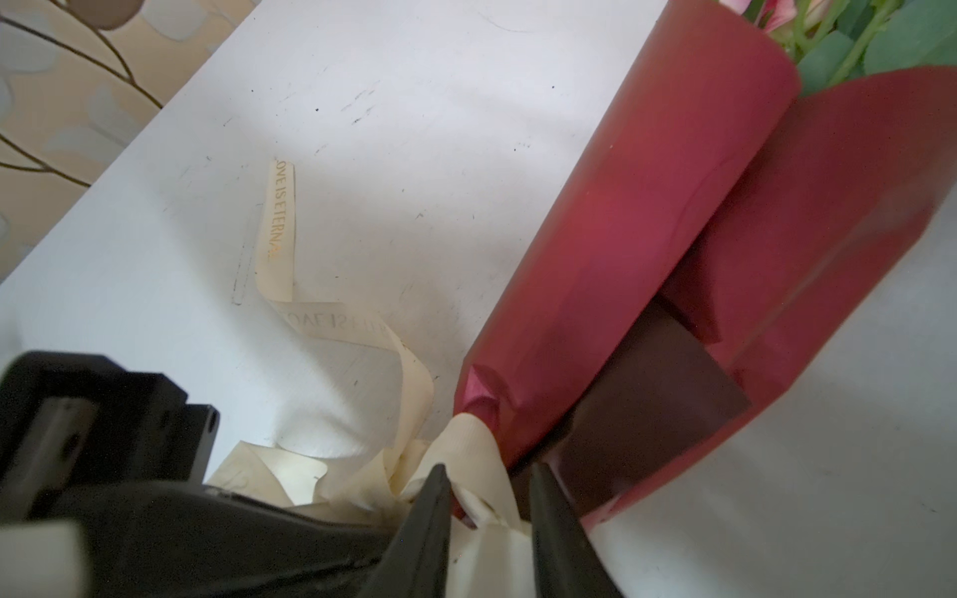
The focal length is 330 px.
### Say whether the shiny red wrapping sheet at (646, 232) is left of the gripper. Write 1 for yes and 0 for no.
0

### Is the cream printed ribbon at (280, 232) less than 8 inches from the gripper's fingertips? Write 1 for yes and 0 for no.
0

### How far forward along the gripper's axis does the shiny red wrapping sheet at (646, 232) sit relative to the gripper's fingertips, in inches?
1.8

